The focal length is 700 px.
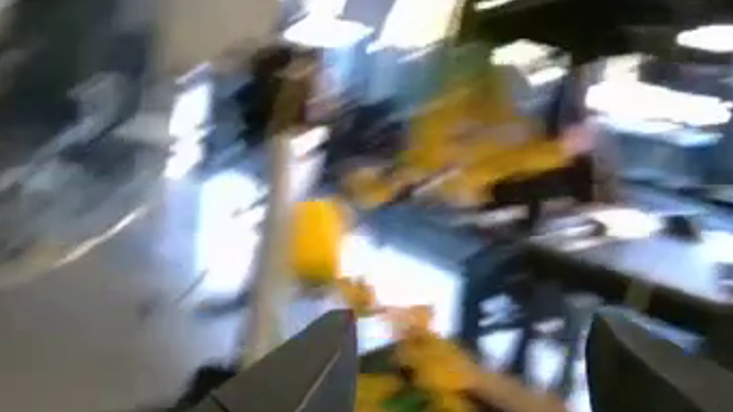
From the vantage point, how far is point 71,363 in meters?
2.59

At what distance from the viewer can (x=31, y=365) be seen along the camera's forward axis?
2.53m

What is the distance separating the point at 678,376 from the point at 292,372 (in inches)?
1.76

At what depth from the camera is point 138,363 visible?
8.743 ft

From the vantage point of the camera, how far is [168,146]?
4.57m

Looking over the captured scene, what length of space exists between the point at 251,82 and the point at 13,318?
53.01 inches

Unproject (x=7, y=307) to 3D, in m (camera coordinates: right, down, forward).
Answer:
(-1.479, 0.423, 2.962)

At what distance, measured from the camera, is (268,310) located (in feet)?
8.48

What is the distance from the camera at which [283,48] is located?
2.57 m

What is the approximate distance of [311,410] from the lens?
7.5 centimetres

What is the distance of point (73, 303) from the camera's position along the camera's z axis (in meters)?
3.11

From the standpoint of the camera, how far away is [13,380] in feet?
7.94

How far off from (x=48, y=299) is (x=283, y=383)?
10.940 ft

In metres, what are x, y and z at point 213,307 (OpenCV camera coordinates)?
(-0.708, 0.477, 3.293)

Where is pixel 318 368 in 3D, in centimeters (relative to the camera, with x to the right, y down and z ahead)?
(-0.6, 1.9, 8.2)
